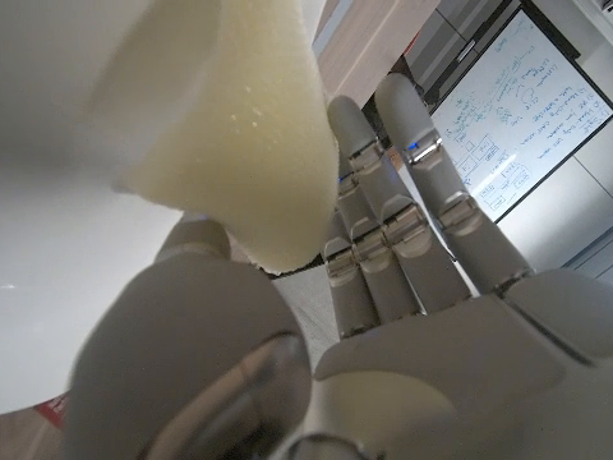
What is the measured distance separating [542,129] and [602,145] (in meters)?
0.587

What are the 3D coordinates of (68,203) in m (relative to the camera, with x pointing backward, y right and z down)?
(-0.111, -0.083, -0.008)

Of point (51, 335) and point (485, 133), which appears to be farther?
point (485, 133)

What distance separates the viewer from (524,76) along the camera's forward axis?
155.4 cm

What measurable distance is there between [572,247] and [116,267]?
2.742 m

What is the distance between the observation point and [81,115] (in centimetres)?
9.3

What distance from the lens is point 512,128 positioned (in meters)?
1.633

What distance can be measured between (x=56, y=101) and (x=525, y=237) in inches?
102.67

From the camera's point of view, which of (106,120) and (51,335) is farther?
(51,335)

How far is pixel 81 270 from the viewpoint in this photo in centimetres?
14.0

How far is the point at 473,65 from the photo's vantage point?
1.631 m

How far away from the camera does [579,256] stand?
1880 mm

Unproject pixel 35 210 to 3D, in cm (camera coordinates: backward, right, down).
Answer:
(-10.3, -8.6, -0.5)

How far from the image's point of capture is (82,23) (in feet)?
0.251

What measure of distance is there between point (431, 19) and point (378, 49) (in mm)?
1997

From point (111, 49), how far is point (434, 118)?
1986 millimetres

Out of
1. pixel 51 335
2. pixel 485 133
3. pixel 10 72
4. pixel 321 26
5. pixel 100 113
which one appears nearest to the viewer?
pixel 10 72

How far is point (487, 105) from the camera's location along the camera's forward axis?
1.650 meters

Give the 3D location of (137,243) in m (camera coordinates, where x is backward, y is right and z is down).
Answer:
(-0.160, -0.087, 0.007)

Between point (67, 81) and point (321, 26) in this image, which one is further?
point (321, 26)

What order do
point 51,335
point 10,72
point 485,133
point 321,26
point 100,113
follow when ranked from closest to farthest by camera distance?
1. point 10,72
2. point 100,113
3. point 51,335
4. point 321,26
5. point 485,133

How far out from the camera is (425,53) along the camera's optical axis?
187.2cm

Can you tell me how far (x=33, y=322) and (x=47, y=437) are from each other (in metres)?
0.282
